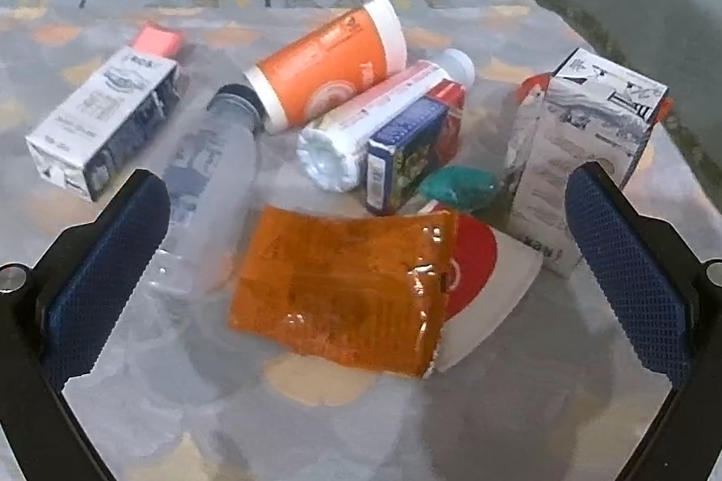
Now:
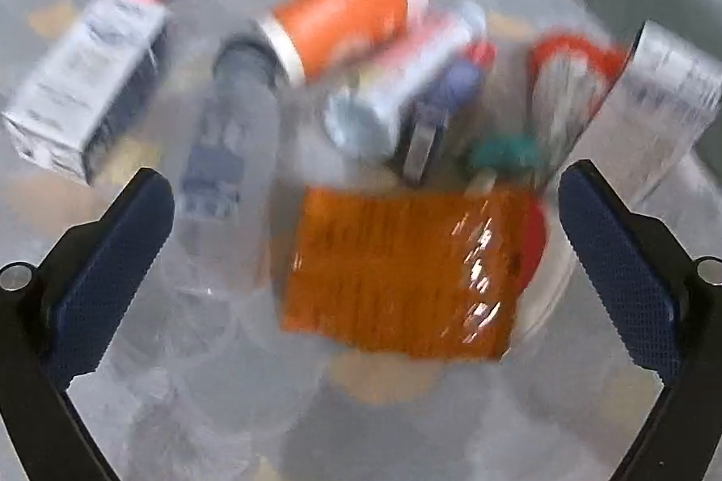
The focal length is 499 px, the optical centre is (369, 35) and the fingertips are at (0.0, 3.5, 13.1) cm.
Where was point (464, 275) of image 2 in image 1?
[395, 292]
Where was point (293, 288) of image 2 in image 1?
[240, 292]
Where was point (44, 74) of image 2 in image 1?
[62, 110]
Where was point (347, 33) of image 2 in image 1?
[327, 79]
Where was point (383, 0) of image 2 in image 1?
[359, 48]
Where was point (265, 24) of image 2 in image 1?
[249, 73]
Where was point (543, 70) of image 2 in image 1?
[520, 107]
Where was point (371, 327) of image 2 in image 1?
[304, 333]
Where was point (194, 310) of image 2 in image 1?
[158, 302]
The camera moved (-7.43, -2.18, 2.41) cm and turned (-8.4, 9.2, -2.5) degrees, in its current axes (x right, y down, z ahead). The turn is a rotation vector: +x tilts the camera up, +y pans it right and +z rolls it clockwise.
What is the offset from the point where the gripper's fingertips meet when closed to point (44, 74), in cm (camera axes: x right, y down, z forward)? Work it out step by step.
In image 1: (62, 110)
Lens distortion: too large to triangulate
Estimated depth ≈ 24.1 cm
Right of the camera ≈ -18.6 cm
Down from the camera ≈ 2.3 cm
From the fingertips = (right, down, depth) - fingertips = (-18.6, 2.3, 24.1) - (0.0, 3.5, 13.1) = (-18.6, -1.2, 11.0) cm
Between the fingers? no
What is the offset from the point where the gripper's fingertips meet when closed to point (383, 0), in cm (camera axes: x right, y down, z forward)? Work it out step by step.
In image 1: (359, 48)
Lens distortion: small
Corrected for the turn = (359, 48) rotated by (8.4, -9.2, 2.5) degrees = (278, -28)
Disparity in x = 278 - 383 = -105 px
Pixels from centre = 278 - 369 = -91 px
Depth = (focal length × move right - pixels from centre × move ahead) / disparity = (499 × (-7.43) - (-91) × 2.41) / (-105) = (-3707.57 - (-219.31)) / (-105) = -3488.26 / (-105) = 33.2 cm
Right of the camera = (x - centre x) × depth / focal length = (383 - 369) × 33.2 / 499 = 0.9 cm
Down from the camera = (y - centre y) × depth / focal length = (0 - 35) × 33.2 / 499 = -2.3 cm
From the fingertips = (right, down, depth) - fingertips = (0.9, -2.3, 33.2) - (0.0, 3.5, 13.1) = (0.9, -5.8, 20.1) cm
Between the fingers? no
